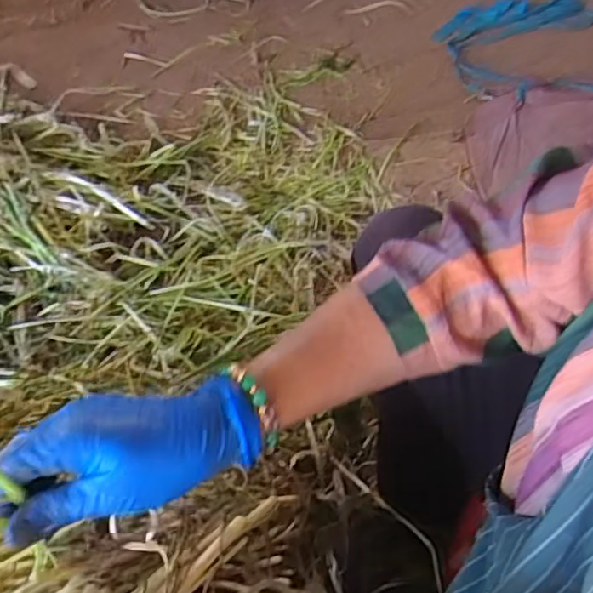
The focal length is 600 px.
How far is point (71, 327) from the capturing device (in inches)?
37.18

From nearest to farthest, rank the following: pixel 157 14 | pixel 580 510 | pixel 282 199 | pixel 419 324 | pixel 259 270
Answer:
pixel 580 510
pixel 419 324
pixel 259 270
pixel 282 199
pixel 157 14

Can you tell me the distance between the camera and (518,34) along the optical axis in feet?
4.45

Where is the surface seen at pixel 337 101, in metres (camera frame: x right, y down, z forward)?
(0.086, -0.410, 1.275)

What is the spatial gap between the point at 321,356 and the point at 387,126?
38.59 inches

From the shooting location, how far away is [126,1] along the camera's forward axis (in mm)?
1508

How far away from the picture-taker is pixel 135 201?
1071mm

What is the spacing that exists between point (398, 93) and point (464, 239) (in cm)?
102.2

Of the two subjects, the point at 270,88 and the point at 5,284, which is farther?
the point at 270,88

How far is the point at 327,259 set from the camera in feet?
3.28

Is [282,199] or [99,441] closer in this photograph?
[99,441]

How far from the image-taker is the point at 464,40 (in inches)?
53.87

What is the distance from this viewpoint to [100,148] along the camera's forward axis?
1.17 m

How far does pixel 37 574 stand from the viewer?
307mm

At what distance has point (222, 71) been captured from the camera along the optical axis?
1362 mm

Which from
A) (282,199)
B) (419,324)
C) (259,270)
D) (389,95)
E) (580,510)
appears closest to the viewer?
(580,510)

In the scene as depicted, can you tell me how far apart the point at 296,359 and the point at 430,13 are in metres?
1.34

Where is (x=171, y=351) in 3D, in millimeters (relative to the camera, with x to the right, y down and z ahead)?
(-176, 78, 845)

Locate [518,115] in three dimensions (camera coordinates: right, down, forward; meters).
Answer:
(0.437, -0.356, 1.191)

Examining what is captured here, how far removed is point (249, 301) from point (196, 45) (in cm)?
78.9

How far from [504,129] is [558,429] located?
99.1cm

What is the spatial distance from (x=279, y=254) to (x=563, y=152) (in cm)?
65.9

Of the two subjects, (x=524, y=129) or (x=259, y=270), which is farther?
(x=524, y=129)
